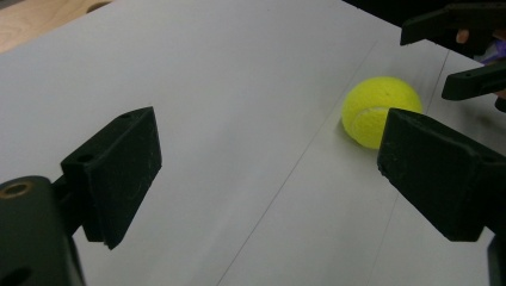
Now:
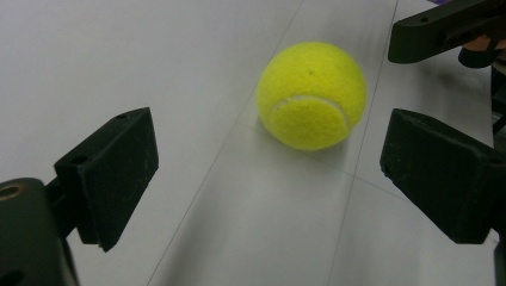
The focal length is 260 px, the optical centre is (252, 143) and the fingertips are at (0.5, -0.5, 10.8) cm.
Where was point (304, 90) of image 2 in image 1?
[382, 104]
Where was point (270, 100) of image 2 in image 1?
[356, 109]
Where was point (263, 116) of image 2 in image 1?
[347, 120]
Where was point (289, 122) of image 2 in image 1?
[368, 123]
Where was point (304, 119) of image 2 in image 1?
[380, 123]
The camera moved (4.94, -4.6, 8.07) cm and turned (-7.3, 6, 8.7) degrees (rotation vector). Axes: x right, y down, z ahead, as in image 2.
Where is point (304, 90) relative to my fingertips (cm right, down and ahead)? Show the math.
Match in image 1: (382, 104)
Lens distortion: small
With the camera's turn undone = (382, 104) rotated by (7.3, -6, -8.7) degrees = (343, 55)
Disparity in x = 343 − 304 = 39 px
Pixels from centre = 343 − 252 = 91 px
Depth = (focal length × move right − pixels from centre × move ahead) ÷ disparity = (260 × 4.94 − 91 × 8.07) ÷ 39 = (1284.4 − 734.37) ÷ 39 = 550.03 ÷ 39 = 14.1 cm
Right of the camera = (x − centre x) × depth ÷ focal length = (304 − 252) × 14.1 ÷ 260 = 2.8 cm
Down from the camera = (y − centre y) × depth ÷ focal length = (90 − 143) × 14.1 ÷ 260 = -2.9 cm
Offset = (right, down, depth) − fingertips = (2.8, -2.9, 14.1) − (0.5, -0.5, 10.8) = (2.3, -2.4, 3.3) cm
Would closing now pinch that exact spot? no
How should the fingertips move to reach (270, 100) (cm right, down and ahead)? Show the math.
Match in image 1: (356, 109)
Lens distortion: small
With the camera's turn undone = (356, 109) rotated by (7.3, -6, -8.7) degrees = (319, 63)
Disparity in x = 319 − 270 = 49 px
Pixels from centre = 319 − 252 = 67 px
Depth = (focal length × move right − pixels from centre × move ahead) ÷ disparity = (260 × 4.94 − 67 × 8.07) ÷ 49 = (1284.4 − 540.69) ÷ 49 = 743.71 ÷ 49 = 15.2 cm
Right of the camera = (x − centre x) × depth ÷ focal length = (270 − 252) × 15.2 ÷ 260 = 1.1 cm
Down from the camera = (y − centre y) × depth ÷ focal length = (100 − 143) × 15.2 ÷ 260 = -2.5 cm
Offset = (right, down, depth) − fingertips = (1.1, -2.5, 15.2) − (0.5, -0.5, 10.8) = (0.6, -2.0, 4.4) cm
Would closing now pinch that exact spot? no
